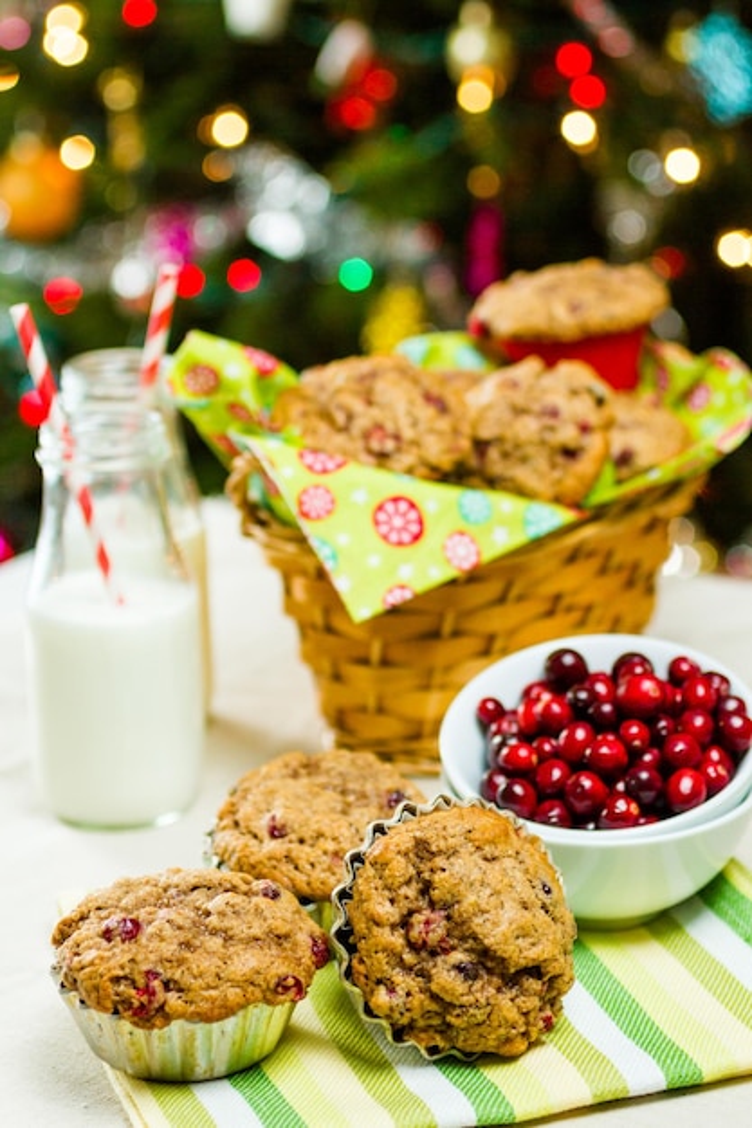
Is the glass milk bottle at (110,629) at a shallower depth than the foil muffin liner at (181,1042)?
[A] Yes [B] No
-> [B]
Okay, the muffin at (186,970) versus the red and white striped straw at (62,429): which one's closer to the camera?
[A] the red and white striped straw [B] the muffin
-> [B]
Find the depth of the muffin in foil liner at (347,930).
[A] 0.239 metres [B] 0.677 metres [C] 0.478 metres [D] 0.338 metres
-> [B]
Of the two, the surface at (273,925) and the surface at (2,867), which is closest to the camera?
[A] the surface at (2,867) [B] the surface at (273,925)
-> [B]
